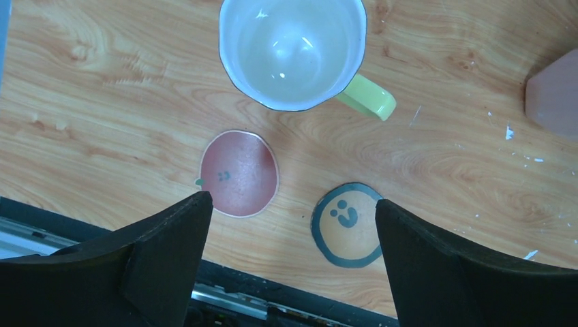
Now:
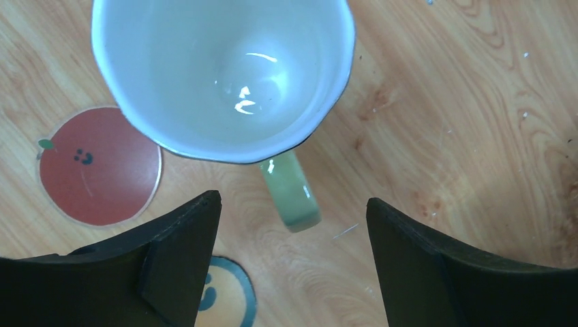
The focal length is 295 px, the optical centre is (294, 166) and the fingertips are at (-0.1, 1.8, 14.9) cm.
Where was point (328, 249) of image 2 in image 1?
[411, 136]
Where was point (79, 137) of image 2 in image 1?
[214, 165]
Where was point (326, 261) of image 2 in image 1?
[414, 144]
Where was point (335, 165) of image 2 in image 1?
[381, 77]
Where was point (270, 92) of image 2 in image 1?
[308, 57]
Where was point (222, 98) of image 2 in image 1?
[281, 81]
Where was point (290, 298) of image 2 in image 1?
[405, 183]
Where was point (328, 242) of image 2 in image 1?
[408, 131]
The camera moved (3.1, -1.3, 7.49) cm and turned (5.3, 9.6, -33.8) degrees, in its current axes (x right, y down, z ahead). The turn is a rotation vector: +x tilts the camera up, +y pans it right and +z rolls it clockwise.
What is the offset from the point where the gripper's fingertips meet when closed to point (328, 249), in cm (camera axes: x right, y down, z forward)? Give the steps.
Match in image 1: (411, 136)
Lens distortion: small
Without the rotation = (411, 136) rotated by (-5.3, -9.6, 33.8) degrees = (349, 216)
Shift in y = 216 - 249 = -33 px
Pixels from centre = 216 - 166 = 50 px
Depth = (focal length * move down - pixels from centre * move ahead) / shift = (295 * (-1.3) - 50 * 7.49) / (-33) = (-383.5 - 374.5) / (-33) = -758 / (-33) = 23.0 cm
Right of the camera = (x - centre x) * depth / focal length = (328 - 294) * 23.0 / 295 = 2.7 cm
Down from the camera = (y - centre y) * depth / focal length = (249 - 166) * 23.0 / 295 = 6.5 cm
Offset = (right, down, depth) - fingertips = (2.7, 6.5, 23.0) - (-0.1, 1.8, 14.9) = (2.8, 4.7, 8.1) cm
Would the fingertips close on that exact spot? no
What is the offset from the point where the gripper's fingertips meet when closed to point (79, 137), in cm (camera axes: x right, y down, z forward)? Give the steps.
Match in image 1: (214, 165)
Lens distortion: small
Without the rotation = (214, 165) rotated by (-5.3, -9.6, 33.8) degrees = (168, 130)
Shift in x = 168 - 79 = 89 px
Pixels from centre = 168 - 294 = -126 px
Depth = (focal length * move right - pixels from centre * move ahead) / shift = (295 * 3.1 - (-126) * 7.49) / 89 = (914.5 - (-943.74)) / 89 = 1858.24 / 89 = 20.9 cm
Right of the camera: about -15.4 cm
Down from the camera: about -2.1 cm
Offset = (right, down, depth) - fingertips = (-15.4, -2.1, 20.9) - (-0.1, 1.8, 14.9) = (-15.3, -3.9, 6.0) cm
Would the fingertips close on that exact spot? no
